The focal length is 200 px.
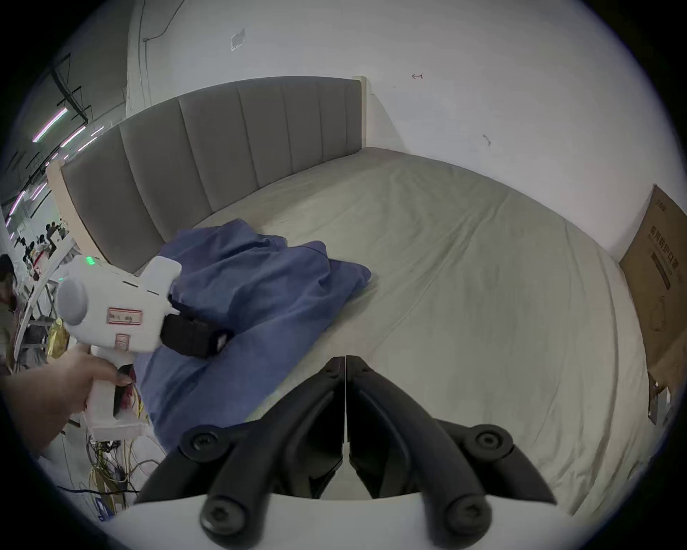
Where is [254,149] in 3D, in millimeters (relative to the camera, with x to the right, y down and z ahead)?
(-263, -370, 489)

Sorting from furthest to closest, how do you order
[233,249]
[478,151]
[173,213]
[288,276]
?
[478,151] → [173,213] → [233,249] → [288,276]

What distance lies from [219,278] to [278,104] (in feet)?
1.826

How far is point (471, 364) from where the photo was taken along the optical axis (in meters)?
0.197

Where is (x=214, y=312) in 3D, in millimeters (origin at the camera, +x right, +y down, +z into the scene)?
(-177, 50, 241)

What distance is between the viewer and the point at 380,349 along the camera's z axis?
0.221 m

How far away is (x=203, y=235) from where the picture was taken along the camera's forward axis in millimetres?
360

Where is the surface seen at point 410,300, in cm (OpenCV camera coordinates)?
(9.2, 3.4, 26.6)

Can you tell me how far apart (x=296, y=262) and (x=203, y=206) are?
1.320 ft

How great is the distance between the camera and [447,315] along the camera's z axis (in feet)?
0.806

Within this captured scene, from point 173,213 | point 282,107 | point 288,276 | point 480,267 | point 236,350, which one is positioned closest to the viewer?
point 236,350

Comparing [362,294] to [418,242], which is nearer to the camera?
[362,294]

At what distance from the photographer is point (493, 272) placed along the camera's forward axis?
295 millimetres

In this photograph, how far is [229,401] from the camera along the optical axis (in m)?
0.173

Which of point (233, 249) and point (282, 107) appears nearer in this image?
point (233, 249)

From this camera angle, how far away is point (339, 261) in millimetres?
300

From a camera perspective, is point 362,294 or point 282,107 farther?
point 282,107

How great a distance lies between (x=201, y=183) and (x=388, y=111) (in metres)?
0.858

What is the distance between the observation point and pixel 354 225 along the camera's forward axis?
38.9cm

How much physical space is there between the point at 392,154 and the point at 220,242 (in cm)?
81.4

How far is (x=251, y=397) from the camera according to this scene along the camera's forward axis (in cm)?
17.9

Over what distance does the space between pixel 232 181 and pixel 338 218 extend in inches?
13.94

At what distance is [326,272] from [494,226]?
0.421 m
